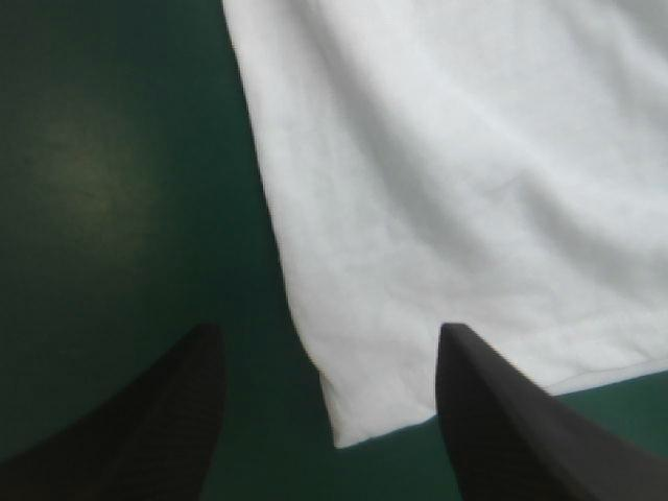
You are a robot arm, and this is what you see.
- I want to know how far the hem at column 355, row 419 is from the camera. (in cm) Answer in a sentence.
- It's about 18.9 cm away.
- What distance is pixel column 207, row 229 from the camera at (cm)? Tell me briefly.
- 16.4 cm, roughly.
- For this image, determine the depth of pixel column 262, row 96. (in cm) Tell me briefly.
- 15.1 cm or so.
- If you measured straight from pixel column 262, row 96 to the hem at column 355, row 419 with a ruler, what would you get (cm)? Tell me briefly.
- Approximately 11.8 cm.
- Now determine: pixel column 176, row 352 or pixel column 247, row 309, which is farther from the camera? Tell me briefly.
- Pixel column 247, row 309, by depth.
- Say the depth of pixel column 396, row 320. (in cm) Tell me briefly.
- 17.9 cm or so.
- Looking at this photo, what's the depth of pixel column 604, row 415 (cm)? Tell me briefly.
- Approximately 19.2 cm.
